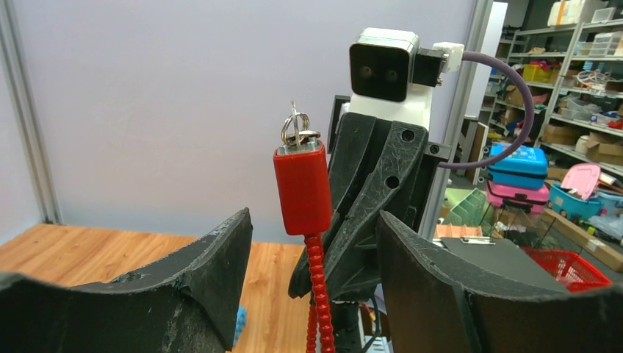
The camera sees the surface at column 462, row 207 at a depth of 195.3 cm.
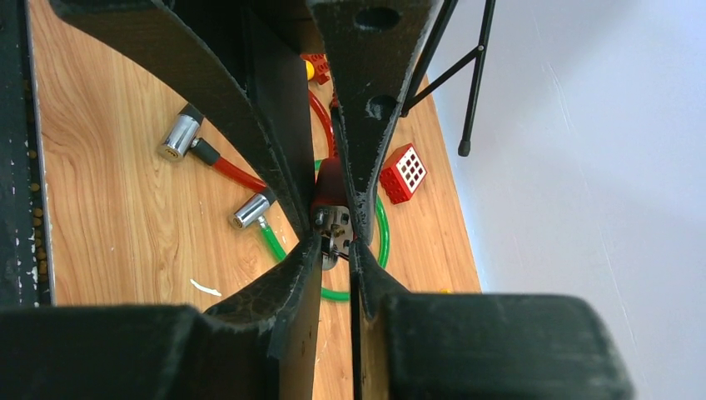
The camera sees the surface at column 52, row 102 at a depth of 28.0 cm.
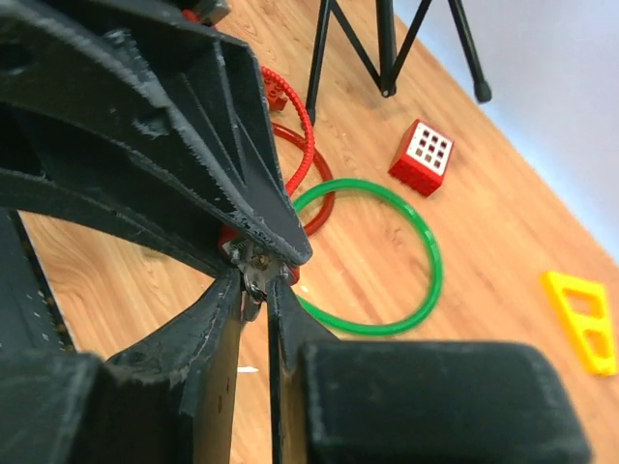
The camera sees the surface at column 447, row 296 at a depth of 49.7 cm.
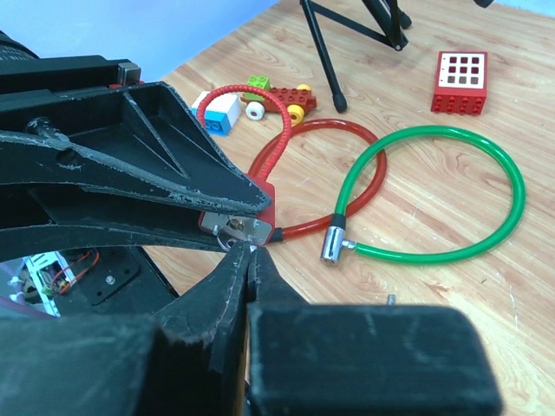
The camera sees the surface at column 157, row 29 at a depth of 69.5 cm.
